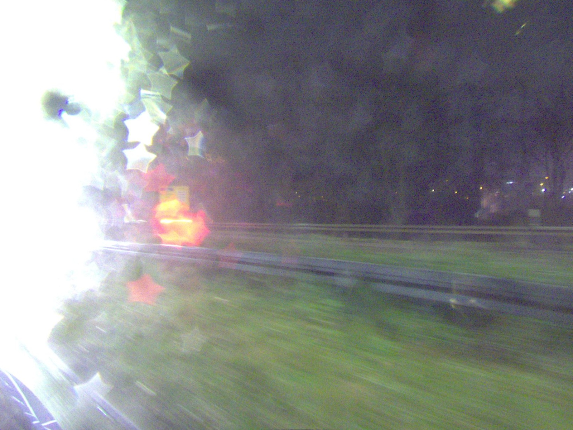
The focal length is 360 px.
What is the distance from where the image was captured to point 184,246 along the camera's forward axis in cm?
642

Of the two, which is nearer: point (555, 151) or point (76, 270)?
point (76, 270)

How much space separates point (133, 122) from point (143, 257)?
6686 millimetres

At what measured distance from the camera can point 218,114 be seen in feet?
6.40

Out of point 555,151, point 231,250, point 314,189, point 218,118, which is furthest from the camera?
point 555,151

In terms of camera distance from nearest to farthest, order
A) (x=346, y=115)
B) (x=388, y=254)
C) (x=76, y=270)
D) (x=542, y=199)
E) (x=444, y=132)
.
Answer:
(x=346, y=115) < (x=388, y=254) < (x=76, y=270) < (x=542, y=199) < (x=444, y=132)

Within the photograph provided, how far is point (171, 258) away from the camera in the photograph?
6.77 m

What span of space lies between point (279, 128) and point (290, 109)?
16cm

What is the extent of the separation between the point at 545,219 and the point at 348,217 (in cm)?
939

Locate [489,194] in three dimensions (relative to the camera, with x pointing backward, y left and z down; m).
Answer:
(-30.05, -17.56, -1.68)

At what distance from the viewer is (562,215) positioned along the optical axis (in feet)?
43.3

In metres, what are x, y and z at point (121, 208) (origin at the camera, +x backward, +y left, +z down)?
(-56.19, 25.22, -1.01)

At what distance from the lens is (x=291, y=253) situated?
5275 millimetres

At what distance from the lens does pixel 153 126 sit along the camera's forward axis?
1.99m

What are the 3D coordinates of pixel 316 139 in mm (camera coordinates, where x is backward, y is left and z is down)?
(-2435, -208, -498)

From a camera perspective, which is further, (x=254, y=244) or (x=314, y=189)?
(x=314, y=189)

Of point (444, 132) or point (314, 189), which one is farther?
point (314, 189)

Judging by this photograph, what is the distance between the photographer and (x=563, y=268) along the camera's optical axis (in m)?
2.86

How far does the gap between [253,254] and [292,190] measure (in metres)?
20.0

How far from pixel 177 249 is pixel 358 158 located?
16266 mm

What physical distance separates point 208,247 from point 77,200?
262ft

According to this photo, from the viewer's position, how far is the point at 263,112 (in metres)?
2.21

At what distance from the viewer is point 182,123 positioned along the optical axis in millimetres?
2031
